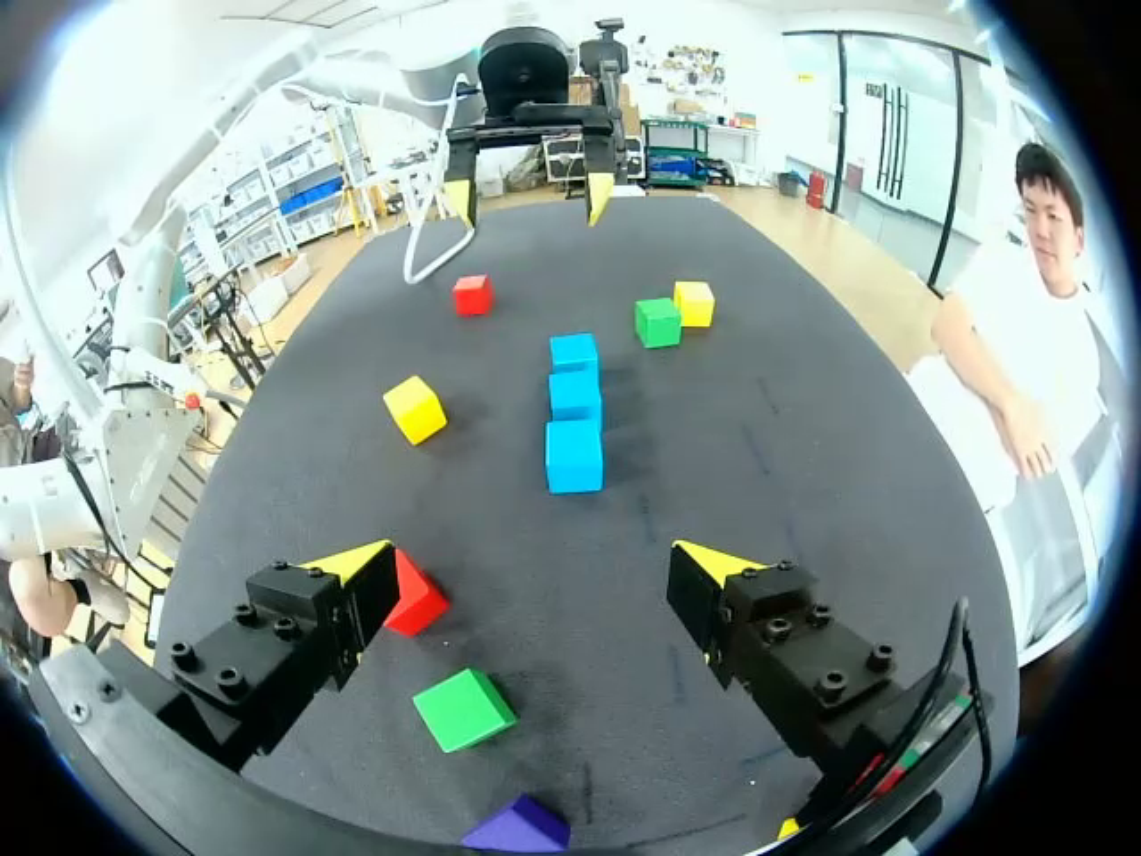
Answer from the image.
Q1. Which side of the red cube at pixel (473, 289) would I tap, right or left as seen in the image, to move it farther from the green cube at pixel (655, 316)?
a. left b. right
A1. b

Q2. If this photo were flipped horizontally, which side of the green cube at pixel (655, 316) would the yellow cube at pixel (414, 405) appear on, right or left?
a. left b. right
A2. b

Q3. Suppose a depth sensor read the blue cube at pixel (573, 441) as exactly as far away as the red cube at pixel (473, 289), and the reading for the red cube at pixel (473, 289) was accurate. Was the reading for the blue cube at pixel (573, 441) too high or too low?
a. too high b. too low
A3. a

